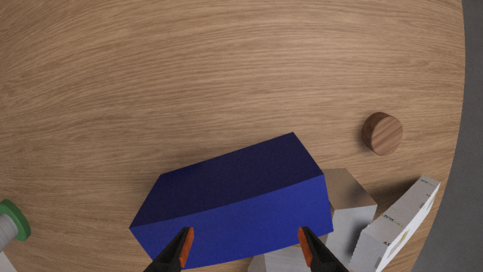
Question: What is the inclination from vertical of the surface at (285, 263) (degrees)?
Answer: About 0 degrees.

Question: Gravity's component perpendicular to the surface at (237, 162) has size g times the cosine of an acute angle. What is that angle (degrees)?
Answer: About 90 degrees.

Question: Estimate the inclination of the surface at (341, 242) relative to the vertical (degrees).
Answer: About 90 degrees.

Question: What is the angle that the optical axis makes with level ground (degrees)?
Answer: About 71 degrees.

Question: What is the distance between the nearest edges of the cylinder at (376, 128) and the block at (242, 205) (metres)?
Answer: About 0.08 m.

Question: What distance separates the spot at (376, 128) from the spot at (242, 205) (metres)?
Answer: About 0.16 m.

